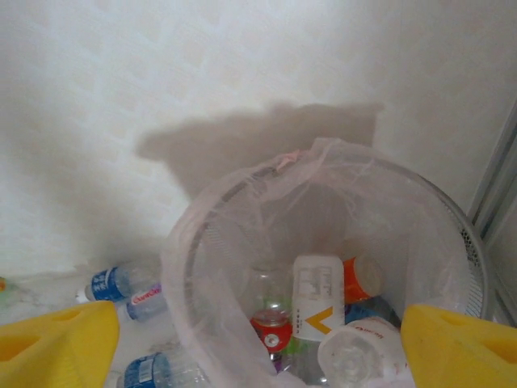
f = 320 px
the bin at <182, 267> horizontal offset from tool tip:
7.6 centimetres to the left
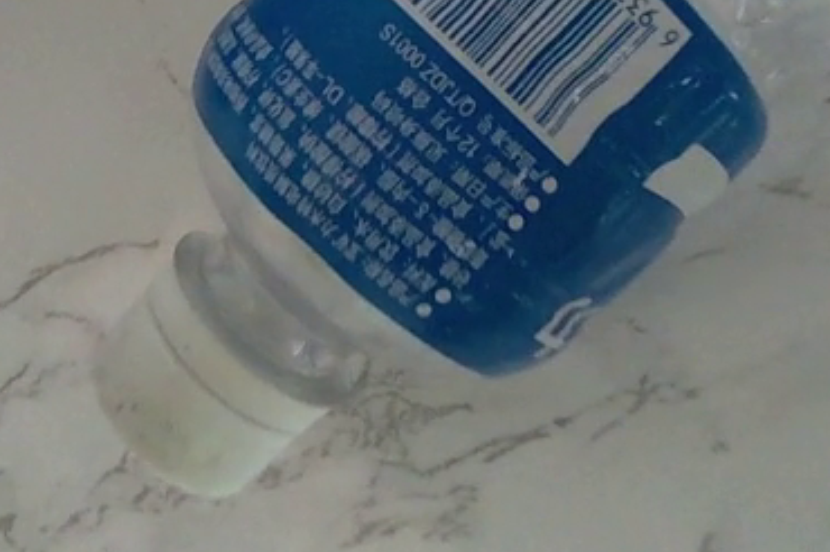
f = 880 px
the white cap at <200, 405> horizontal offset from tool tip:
2.6 centimetres to the left
